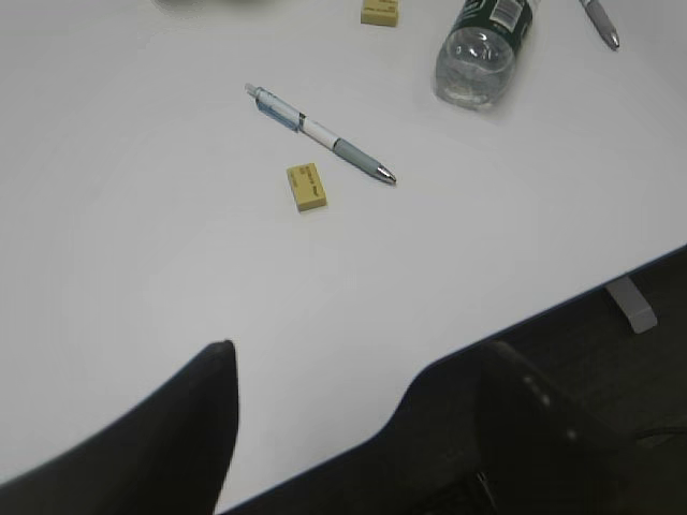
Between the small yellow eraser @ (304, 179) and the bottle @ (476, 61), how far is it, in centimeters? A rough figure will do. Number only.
16
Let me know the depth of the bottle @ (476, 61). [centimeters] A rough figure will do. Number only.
40
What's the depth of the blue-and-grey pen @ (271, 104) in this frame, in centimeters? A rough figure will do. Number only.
42
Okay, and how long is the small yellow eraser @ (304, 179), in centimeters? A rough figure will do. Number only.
3
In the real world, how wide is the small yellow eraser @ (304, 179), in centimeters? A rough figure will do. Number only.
2
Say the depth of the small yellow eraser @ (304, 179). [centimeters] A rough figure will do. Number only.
38
